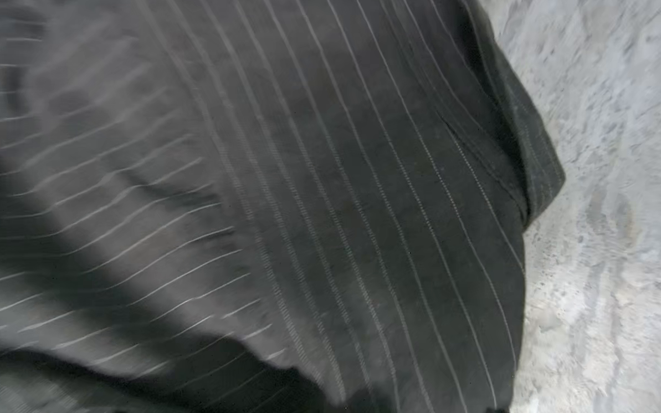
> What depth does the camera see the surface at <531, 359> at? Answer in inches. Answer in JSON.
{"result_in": 6.8}
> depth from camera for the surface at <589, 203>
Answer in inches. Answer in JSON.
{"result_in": 6.8}
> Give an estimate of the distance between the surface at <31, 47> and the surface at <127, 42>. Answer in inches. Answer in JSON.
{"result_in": 2.0}
